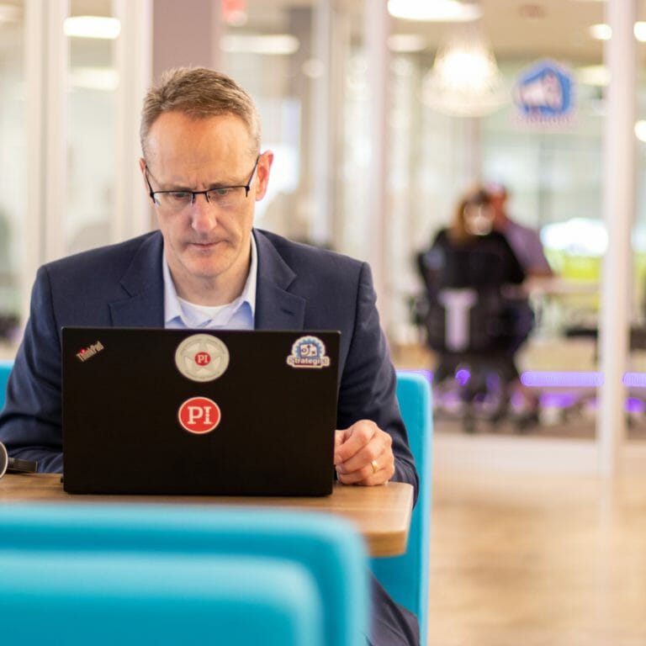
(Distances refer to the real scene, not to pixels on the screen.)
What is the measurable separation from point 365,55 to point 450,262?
1.29 meters

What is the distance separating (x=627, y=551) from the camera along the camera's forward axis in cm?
800

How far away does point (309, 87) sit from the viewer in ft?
52.1

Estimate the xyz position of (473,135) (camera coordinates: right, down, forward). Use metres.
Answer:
(1.16, -1.46, 15.84)

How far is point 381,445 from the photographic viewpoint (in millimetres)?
2881

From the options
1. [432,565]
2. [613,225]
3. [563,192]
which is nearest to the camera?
[432,565]

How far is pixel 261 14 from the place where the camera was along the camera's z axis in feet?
51.9

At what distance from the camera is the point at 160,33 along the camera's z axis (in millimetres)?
6582

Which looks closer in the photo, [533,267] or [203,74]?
[203,74]

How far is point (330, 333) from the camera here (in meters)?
2.46

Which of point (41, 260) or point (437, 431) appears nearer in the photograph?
point (41, 260)

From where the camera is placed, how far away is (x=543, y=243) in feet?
42.9

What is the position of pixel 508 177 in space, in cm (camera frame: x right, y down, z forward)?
(143, -112, 1576)

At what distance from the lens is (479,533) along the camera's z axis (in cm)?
852

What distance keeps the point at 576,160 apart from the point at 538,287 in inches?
33.4

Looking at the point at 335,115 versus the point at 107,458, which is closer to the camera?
the point at 107,458

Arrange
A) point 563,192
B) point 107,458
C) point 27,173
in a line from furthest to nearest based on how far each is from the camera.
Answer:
point 563,192 → point 27,173 → point 107,458

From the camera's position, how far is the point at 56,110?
19.7ft

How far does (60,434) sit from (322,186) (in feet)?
40.3

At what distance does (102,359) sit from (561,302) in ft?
34.9

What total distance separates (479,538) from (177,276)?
17.0ft

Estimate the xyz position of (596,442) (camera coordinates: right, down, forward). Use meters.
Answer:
(1.54, 0.67, 11.51)

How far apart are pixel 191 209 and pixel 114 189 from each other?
3.38 m
